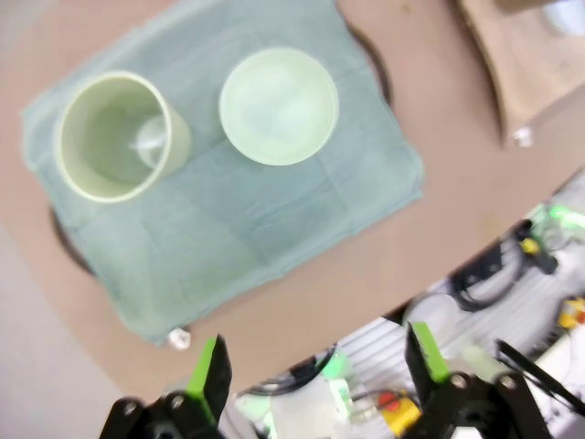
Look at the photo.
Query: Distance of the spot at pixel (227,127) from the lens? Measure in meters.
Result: The spot at pixel (227,127) sits about 0.31 meters away.
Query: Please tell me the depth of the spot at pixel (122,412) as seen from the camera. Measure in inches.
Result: The spot at pixel (122,412) sits about 3 inches away.
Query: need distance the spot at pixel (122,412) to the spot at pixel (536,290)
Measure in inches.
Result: ~36 inches
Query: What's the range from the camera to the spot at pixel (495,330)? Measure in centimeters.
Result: The spot at pixel (495,330) sits about 68 centimeters away.
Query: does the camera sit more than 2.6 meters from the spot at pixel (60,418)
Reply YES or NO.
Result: NO.
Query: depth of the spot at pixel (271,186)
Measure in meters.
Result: Close to 0.37 meters.
